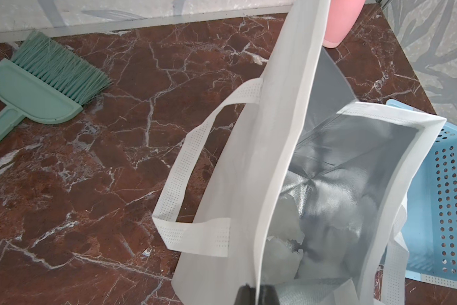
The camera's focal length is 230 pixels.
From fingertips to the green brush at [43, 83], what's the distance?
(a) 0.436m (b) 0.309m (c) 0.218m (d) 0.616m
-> (a) 0.436m
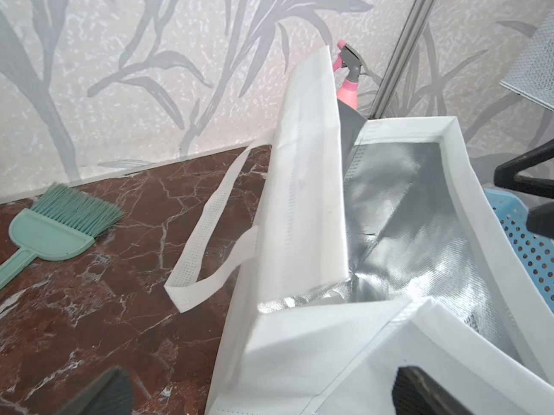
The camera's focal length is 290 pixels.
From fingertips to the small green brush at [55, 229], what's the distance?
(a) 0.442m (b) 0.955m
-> (a) 0.442m
